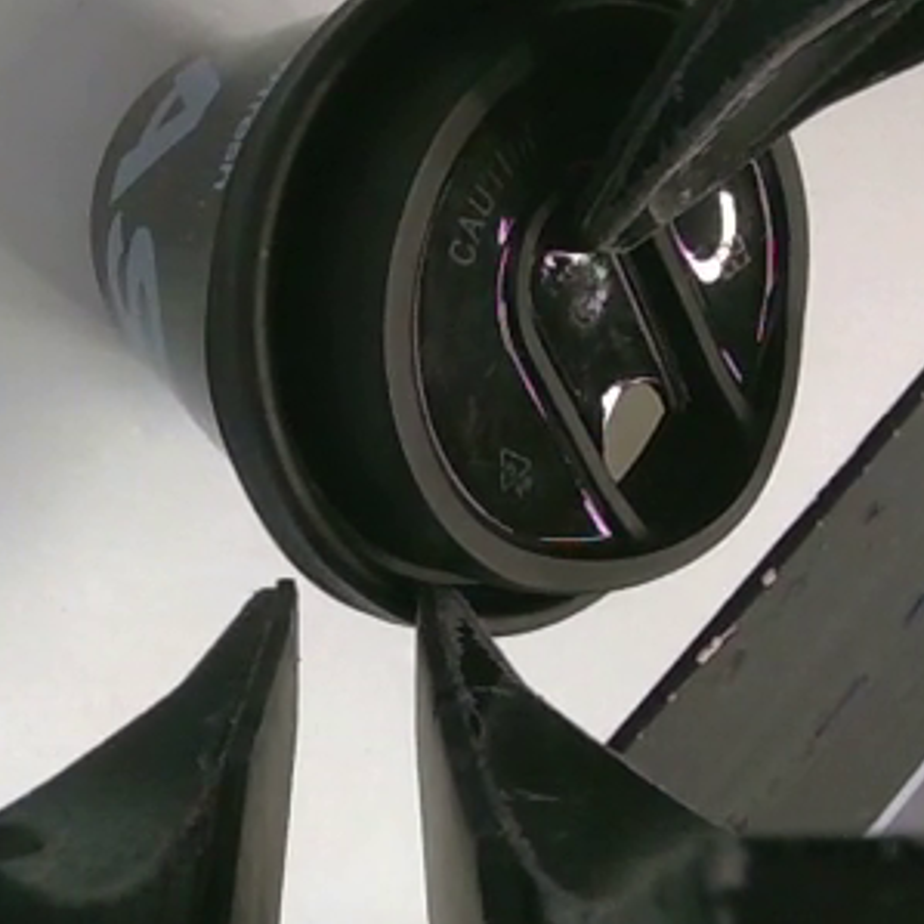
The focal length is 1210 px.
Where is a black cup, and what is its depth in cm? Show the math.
Pixel: (452, 400)
Opposite edges: (351, 1), (606, 588)
Span in the image = sqrt((606 - 351)**2 + (588 - 1)**2) = 640 px
Actual span ~ 8.2 cm
Distance = focal length * actual span / span in the image = 1210 * 8.2 / 640 = 15.5 cm
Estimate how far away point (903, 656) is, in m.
0.380
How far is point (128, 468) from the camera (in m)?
0.241
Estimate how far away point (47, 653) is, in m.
0.242
